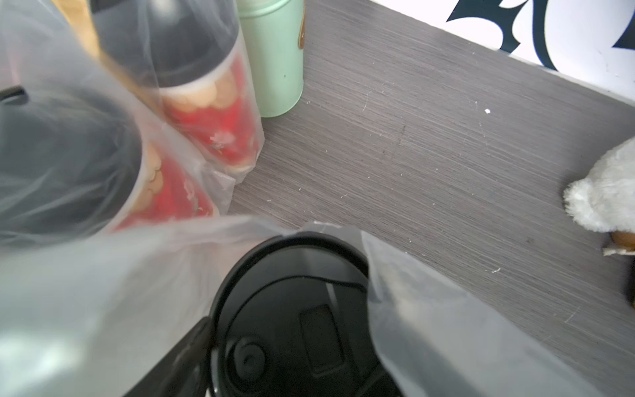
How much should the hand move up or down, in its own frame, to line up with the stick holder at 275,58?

Move 108mm up.

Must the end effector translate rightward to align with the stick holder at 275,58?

no

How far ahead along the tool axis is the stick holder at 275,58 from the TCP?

About 204mm, forward only.

